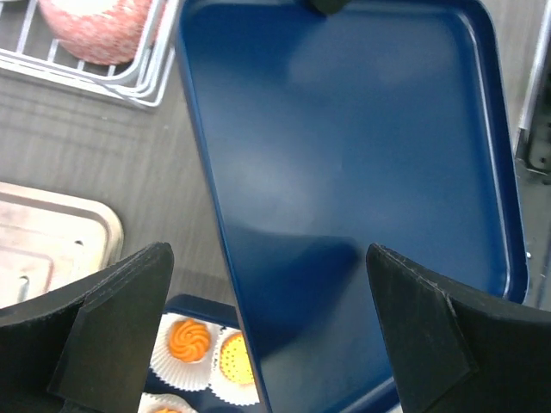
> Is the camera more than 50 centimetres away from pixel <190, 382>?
no
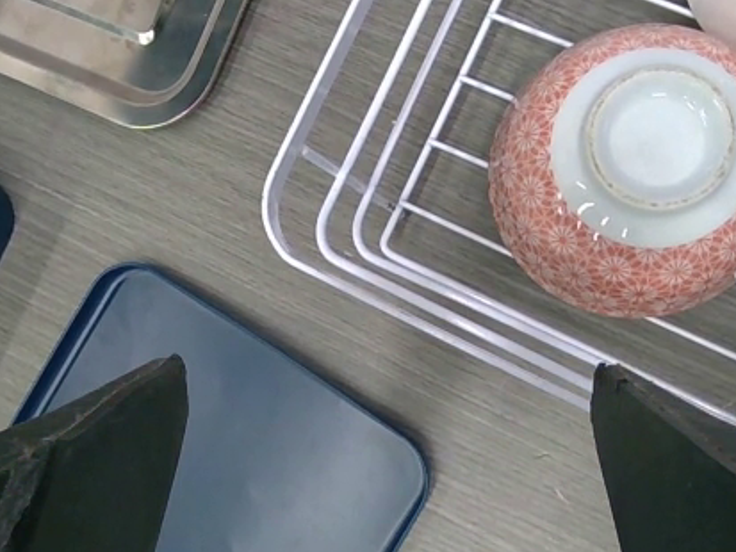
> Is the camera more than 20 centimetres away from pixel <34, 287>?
yes
